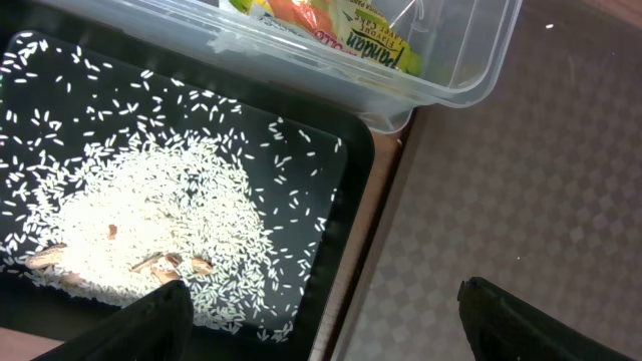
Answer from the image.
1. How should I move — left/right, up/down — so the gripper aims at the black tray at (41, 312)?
18.9 centimeters to the left, then 10.2 centimeters down.
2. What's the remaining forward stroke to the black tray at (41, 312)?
8.4 centimeters.
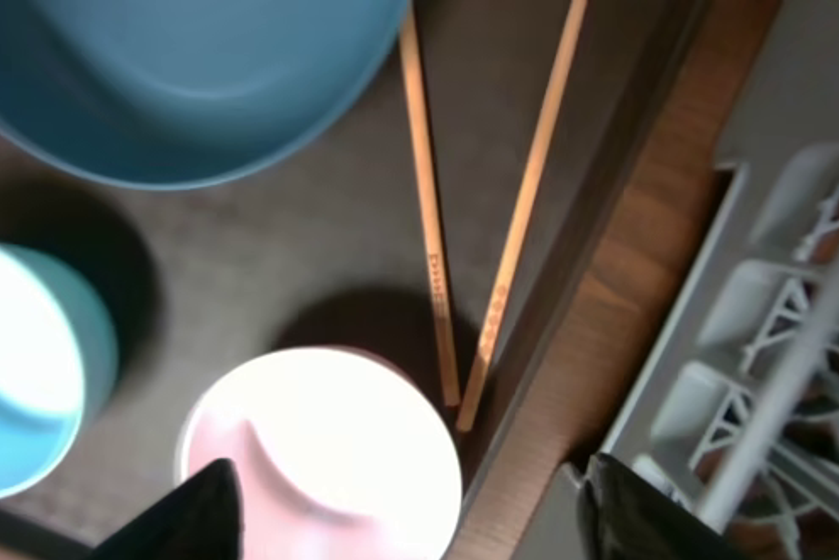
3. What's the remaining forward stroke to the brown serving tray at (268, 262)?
17.5 centimeters.
